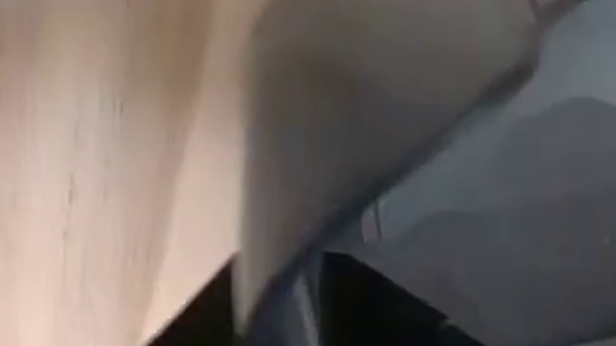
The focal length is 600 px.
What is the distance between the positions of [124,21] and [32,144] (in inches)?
1.33

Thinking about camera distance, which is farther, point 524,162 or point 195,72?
point 524,162

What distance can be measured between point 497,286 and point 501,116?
0.048 metres

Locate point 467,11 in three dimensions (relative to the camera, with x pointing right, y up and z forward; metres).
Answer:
(0.031, 0.032, 0.121)

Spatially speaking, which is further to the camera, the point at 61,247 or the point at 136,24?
the point at 61,247

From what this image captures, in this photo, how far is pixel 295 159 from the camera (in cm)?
13.0

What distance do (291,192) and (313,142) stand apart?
1.3cm

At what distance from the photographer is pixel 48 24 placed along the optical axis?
109 mm

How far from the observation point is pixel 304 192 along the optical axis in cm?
13.4

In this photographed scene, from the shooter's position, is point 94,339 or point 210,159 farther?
point 94,339

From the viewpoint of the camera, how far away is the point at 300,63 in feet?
0.391

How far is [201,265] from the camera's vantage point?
0.143 metres

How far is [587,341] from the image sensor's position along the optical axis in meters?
0.174

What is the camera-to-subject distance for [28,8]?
0.107 metres

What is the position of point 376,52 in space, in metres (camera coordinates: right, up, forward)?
(0.013, 0.024, 0.121)

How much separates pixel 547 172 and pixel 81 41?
10.6 cm

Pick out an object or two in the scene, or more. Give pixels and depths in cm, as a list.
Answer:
- grey basket wall (479, 168): 13.9 cm

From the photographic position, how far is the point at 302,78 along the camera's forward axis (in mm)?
121
